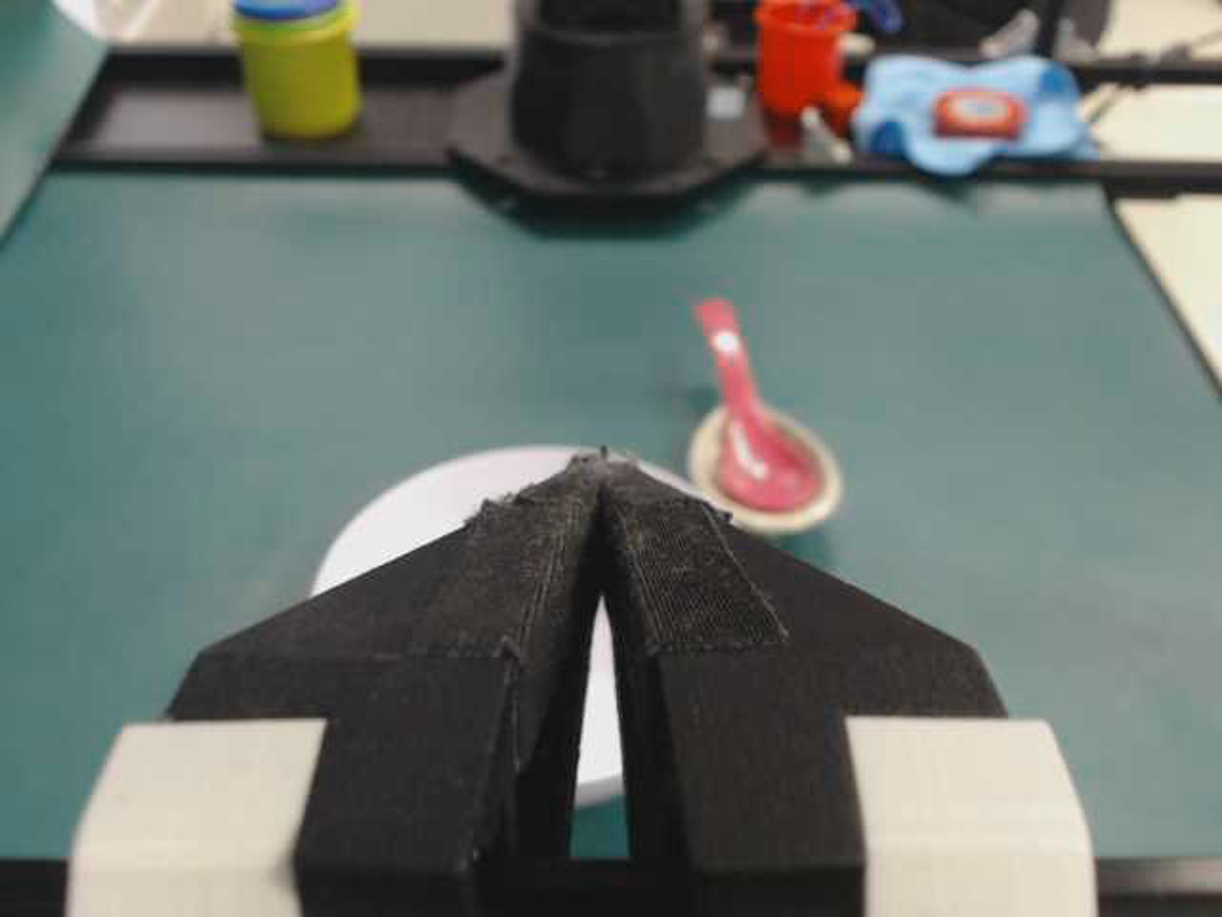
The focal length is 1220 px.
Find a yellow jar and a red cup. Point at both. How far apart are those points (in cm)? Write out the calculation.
Yellow jar: at (298, 67), depth ≈ 85.4 cm
Red cup: at (800, 54), depth ≈ 90.3 cm
Gap in the image plane ≈ 36.3 cm
Depth gap = 90.3 − 85.4 = 4.9 cm
Distance = √(gap in the image plane² + depth gap²) = √(36.3² + 4.9²) = 36.6 cm
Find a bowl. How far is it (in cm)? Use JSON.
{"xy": [795, 501], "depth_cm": 54.6}
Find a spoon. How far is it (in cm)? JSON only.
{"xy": [743, 419], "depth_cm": 57.3}
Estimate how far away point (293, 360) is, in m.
0.68
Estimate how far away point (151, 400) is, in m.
0.64
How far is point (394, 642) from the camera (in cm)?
7.3
